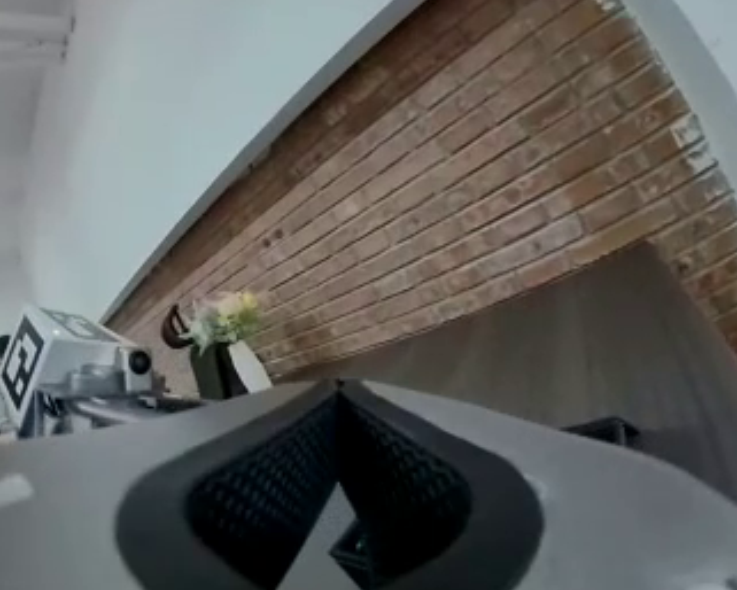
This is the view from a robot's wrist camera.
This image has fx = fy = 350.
Input: Is the surface at [255, 10] located more distant from the camera compared to the surface at [577, 44]?
Output: yes
Input: Which is closer to the camera if you compare the surface at [389, 74] and the surface at [552, 115]? Answer in a sentence.
Output: Depth-wise, of the surface at [389, 74] and the surface at [552, 115], the nearer is the surface at [552, 115].
Input: The surface at [391, 83] vs the surface at [30, 258]: is the first one farther from the camera?
Output: no
Input: From the surface at [552, 115], how far is the surface at [30, 258]? (Unit: mm) No need to be exact. Answer in a sentence.
Output: The vector from the surface at [552, 115] to the surface at [30, 258] has a length of 4196mm.
Input: How far does the camera sit from the surface at [412, 83]? (Unit: mm) No need to be exact. Tell me briefly.
Output: The surface at [412, 83] lies at roughly 664mm from the camera.
